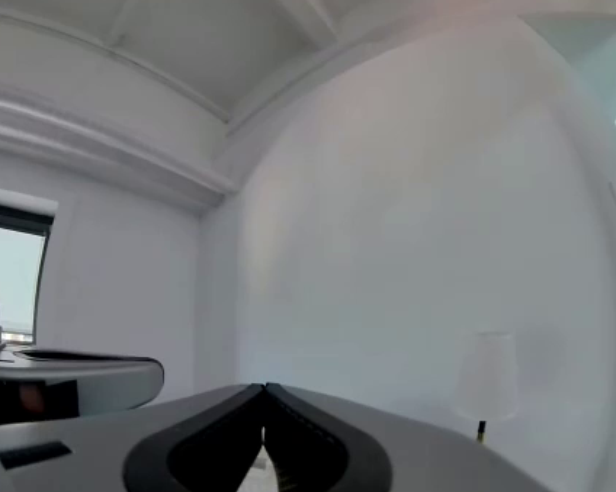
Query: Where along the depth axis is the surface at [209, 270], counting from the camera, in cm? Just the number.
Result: 145.0
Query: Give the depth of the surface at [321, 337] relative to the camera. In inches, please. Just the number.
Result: 34.5
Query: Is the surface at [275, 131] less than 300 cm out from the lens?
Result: Yes
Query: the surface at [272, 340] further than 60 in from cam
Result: No
